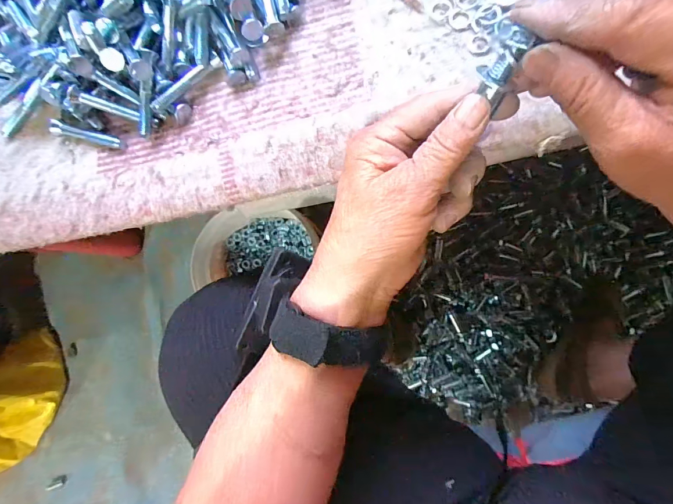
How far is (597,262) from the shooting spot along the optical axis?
0.551 m

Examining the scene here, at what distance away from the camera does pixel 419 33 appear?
0.772ft

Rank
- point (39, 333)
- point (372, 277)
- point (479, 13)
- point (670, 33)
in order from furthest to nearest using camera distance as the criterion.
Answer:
point (39, 333), point (479, 13), point (372, 277), point (670, 33)

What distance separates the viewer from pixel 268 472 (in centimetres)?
19.4

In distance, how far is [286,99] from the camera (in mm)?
240

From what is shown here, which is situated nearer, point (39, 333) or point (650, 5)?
point (650, 5)

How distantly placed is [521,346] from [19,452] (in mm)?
1002

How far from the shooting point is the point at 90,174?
10.08 inches

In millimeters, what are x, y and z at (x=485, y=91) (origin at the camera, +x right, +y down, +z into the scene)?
(68, -74, 164)

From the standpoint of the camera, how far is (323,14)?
24.9cm

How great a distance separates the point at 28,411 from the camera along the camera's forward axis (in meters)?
0.782

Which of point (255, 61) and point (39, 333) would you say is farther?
point (39, 333)

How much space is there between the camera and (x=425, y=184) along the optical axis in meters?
0.160

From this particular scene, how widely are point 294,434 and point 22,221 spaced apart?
242mm

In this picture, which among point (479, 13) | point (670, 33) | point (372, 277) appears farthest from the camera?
point (479, 13)

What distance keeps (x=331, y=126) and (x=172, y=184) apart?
4.60 inches

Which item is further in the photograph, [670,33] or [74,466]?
[74,466]

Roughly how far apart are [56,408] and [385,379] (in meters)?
0.800

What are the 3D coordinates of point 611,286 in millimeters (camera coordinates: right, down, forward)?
(420, 53, 545)

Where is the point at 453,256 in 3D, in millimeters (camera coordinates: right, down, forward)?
(186, 8, 570)

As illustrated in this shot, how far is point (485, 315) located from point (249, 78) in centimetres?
47.6

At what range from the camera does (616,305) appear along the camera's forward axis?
0.542 meters

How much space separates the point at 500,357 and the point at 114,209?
57.4 centimetres
